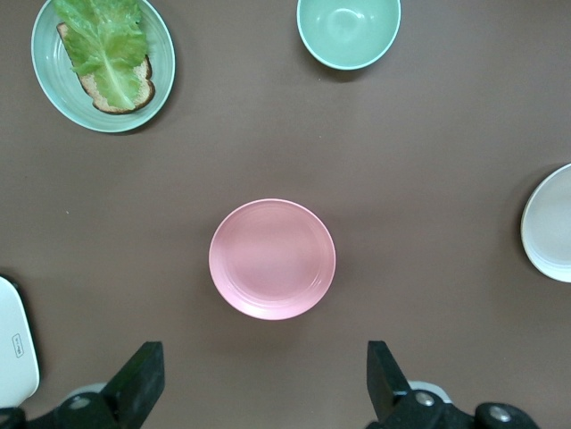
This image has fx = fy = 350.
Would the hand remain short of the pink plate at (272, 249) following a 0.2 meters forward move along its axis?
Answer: yep
